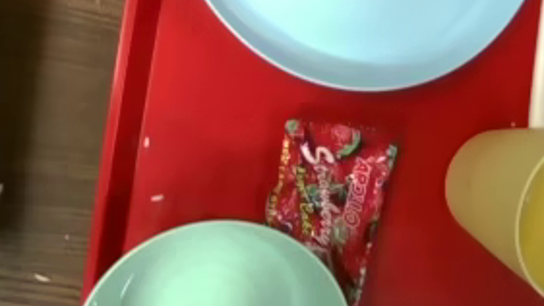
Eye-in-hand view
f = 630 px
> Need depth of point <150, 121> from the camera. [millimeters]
295 mm.
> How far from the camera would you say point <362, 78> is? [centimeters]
29.7 cm.
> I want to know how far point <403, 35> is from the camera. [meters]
0.307 m.
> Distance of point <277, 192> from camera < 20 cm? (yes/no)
No.
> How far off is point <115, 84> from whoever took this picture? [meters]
0.278 m.
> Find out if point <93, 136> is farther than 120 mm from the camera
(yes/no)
Yes.
